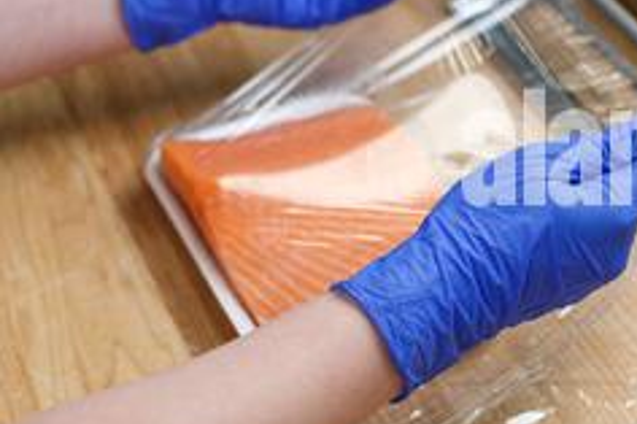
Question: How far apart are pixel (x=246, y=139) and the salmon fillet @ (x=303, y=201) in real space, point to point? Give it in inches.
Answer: Roughly 3.1 inches in a straight line.

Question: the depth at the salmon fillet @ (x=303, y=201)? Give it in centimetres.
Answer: The camera is 134.5 centimetres from the salmon fillet @ (x=303, y=201).

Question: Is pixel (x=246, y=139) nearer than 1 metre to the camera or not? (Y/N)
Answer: N.

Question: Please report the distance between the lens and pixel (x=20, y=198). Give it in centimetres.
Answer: About 139.5 centimetres from the camera.

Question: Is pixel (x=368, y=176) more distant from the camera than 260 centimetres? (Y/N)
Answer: N.

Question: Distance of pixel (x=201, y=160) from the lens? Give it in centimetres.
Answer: 137.4 centimetres.

